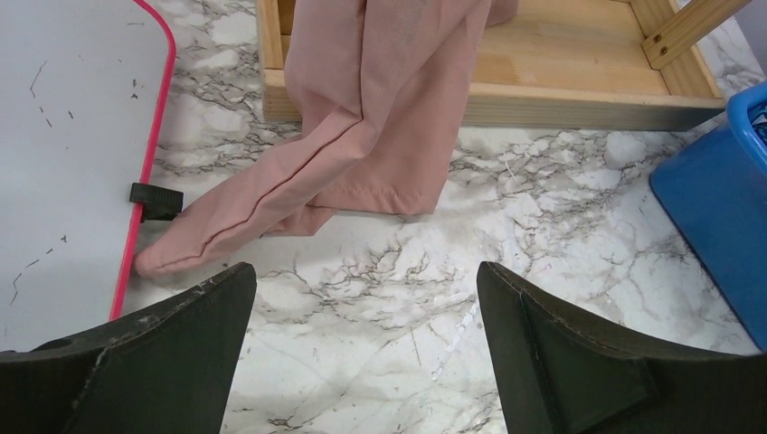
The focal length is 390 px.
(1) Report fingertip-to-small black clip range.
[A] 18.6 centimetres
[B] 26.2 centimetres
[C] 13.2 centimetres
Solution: A
